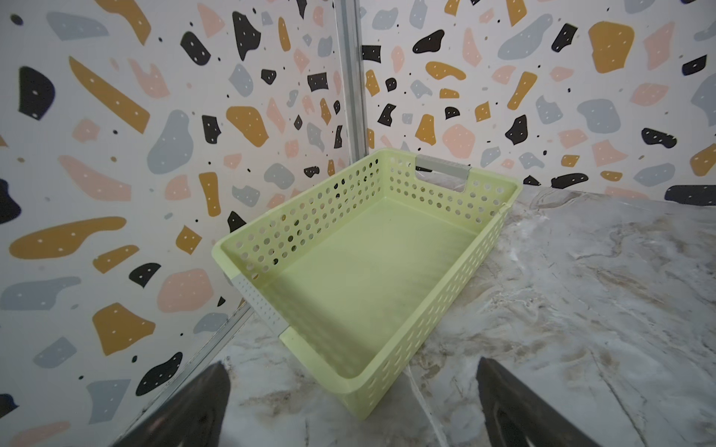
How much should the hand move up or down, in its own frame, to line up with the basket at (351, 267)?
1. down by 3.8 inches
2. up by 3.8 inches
1.

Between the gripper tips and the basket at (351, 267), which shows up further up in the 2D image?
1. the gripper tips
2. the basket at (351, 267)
2.

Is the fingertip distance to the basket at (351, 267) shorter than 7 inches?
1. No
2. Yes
1.

